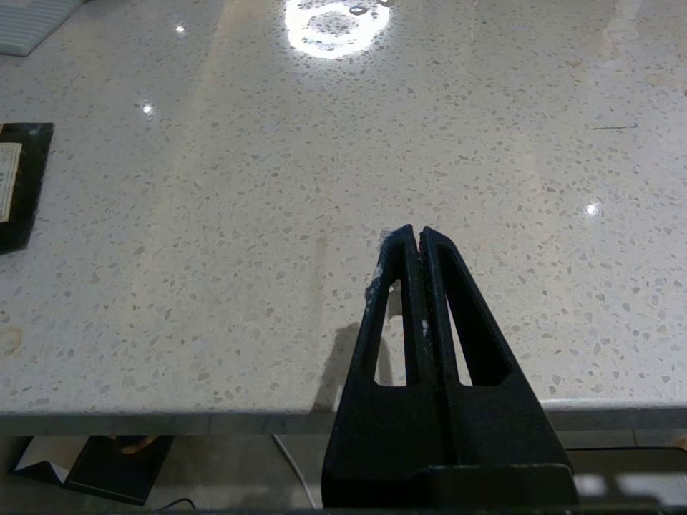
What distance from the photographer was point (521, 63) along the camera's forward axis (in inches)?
11.13

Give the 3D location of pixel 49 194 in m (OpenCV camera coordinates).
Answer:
(-0.149, -0.032, 0.246)

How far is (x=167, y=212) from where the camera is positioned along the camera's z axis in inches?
9.21

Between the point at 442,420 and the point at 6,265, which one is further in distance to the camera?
the point at 6,265

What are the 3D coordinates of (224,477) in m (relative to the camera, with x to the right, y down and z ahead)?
(-0.243, 0.453, 0.965)

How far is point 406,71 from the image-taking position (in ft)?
0.931

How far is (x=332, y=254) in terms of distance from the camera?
0.701ft

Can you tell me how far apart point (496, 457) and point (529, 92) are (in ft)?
0.825

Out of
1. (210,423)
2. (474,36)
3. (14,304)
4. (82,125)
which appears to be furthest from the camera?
(474,36)

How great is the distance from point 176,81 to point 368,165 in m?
0.137

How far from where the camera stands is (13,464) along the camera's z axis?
834mm

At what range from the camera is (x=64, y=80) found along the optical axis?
11.72 inches

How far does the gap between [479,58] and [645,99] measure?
10.1 cm

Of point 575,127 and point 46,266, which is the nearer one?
point 46,266

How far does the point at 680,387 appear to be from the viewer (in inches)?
6.66

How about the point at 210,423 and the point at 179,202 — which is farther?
the point at 179,202

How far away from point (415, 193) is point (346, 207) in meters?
0.035

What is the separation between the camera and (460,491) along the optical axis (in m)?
0.060

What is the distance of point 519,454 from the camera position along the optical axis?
68mm

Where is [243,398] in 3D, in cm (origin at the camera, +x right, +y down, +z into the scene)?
(-3.8, 5.4, 18.1)

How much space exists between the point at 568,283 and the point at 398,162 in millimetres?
103

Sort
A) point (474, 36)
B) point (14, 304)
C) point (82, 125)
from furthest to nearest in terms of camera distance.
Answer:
point (474, 36), point (82, 125), point (14, 304)

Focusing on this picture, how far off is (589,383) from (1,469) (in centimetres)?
105.2
